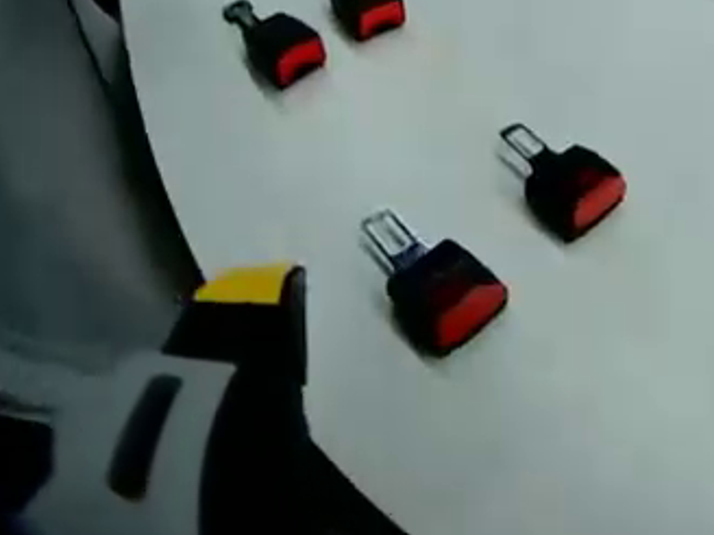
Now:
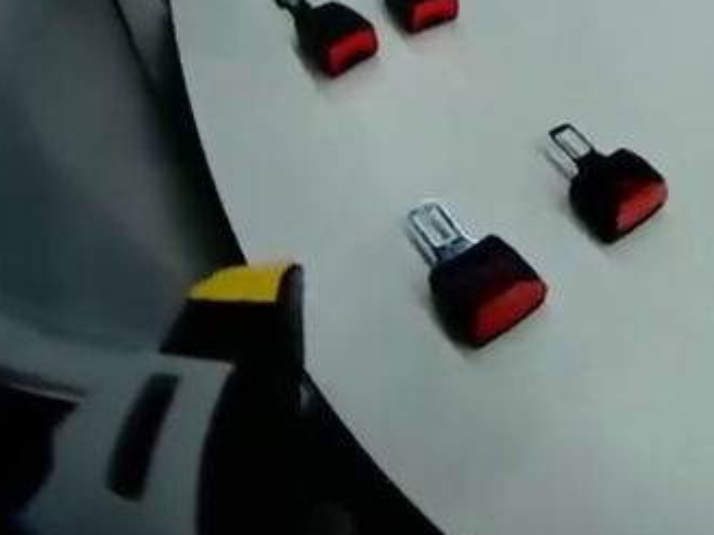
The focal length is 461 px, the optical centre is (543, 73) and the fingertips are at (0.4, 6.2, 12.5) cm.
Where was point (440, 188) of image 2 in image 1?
[394, 194]
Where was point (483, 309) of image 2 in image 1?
[444, 316]
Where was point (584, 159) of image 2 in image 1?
[537, 158]
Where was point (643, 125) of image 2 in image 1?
[597, 120]
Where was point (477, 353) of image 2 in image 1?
[442, 361]
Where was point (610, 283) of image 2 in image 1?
[572, 282]
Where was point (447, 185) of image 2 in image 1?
[401, 191]
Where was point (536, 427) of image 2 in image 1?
[509, 433]
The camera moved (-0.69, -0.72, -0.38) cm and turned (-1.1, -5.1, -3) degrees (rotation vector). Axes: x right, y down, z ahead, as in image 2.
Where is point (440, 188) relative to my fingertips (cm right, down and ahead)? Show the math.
In image 1: (394, 194)
Lens distortion: too large to triangulate
Depth ≈ 28.5 cm
Right of the camera ≈ -6.6 cm
Down from the camera ≈ 7.4 cm
Offset = (right, down, depth) - fingertips = (-6.6, 7.4, 28.5) - (0.4, 6.2, 12.5) = (-7.0, 1.2, 16.0) cm
Would closing now pinch that exact spot? no
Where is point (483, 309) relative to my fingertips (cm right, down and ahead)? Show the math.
In image 1: (444, 316)
Lens distortion: large, but it has little effect on this depth
Without the rotation = (444, 316) rotated by (1.1, 5.1, 3) degrees = (475, 297)
Parallax in y = 297 - 309 = -12 px
Pixels from centre = 297 - 73 = 224 px
Depth = (focal length * move down - pixels from centre * move ahead) / parallax = (461 * (-0.72) - 224 * (-0.38)) / (-12) = (-331.92 - (-85.12)) / (-12) = -246.8 / (-12) = 20.6 cm
Right of the camera ≈ -3.0 cm
Down from the camera ≈ 11.7 cm
Offset = (right, down, depth) - fingertips = (-3.0, 11.7, 20.6) - (0.4, 6.2, 12.5) = (-3.4, 5.5, 8.1) cm
Would closing now pinch that exact spot? no
